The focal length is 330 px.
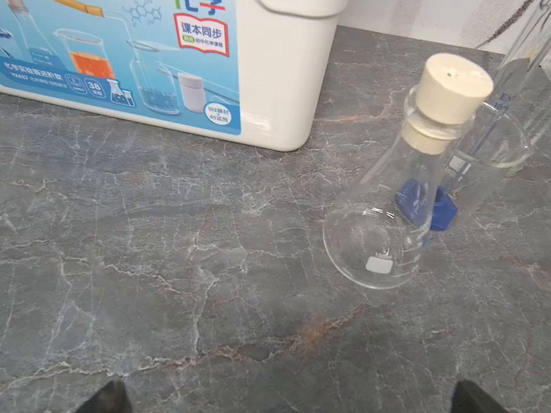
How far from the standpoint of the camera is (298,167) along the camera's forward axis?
24.8 cm

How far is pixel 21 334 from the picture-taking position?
16.6cm

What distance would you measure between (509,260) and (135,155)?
0.27 metres

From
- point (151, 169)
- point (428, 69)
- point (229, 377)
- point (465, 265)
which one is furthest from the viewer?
point (151, 169)

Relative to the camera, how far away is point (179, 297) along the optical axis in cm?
18.4

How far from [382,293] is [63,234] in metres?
0.19

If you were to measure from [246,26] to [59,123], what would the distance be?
6.47 inches

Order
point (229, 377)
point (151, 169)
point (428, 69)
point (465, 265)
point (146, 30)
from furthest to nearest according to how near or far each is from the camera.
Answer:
1. point (151, 169)
2. point (465, 265)
3. point (146, 30)
4. point (229, 377)
5. point (428, 69)

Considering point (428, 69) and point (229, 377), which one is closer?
point (428, 69)

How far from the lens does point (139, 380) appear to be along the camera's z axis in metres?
0.16

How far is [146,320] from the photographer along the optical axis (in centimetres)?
17.5

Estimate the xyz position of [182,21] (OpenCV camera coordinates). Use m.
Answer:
(-0.049, -0.092, 0.179)

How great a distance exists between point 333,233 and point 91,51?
0.600 feet

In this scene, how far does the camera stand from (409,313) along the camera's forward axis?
0.19 metres

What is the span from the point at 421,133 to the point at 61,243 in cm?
20.2

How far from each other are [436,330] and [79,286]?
20.0cm

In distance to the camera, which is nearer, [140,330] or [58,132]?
[140,330]

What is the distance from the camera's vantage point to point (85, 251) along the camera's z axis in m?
0.19

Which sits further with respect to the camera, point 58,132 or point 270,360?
point 58,132

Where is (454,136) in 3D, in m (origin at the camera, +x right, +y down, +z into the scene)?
(0.072, -0.026, 0.130)

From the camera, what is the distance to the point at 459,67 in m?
0.12

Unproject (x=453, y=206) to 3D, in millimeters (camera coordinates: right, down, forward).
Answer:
(128, 0, 230)

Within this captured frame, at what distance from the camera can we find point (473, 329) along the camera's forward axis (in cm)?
18.4
